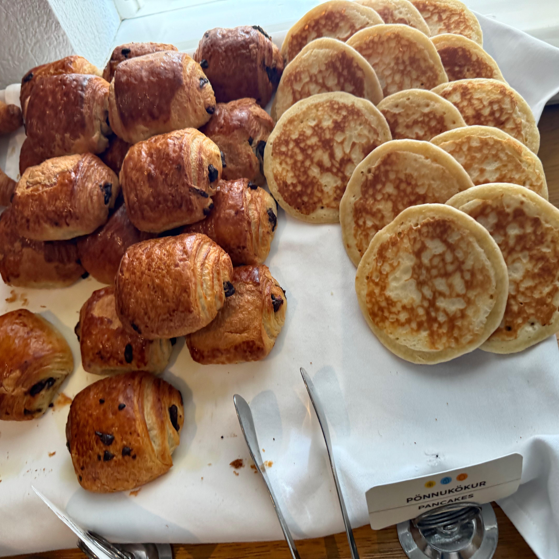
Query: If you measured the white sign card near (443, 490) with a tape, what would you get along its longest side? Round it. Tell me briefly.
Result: My estimate is 8 centimetres.
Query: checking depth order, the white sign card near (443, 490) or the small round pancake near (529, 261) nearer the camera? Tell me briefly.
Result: Looks like the white sign card.
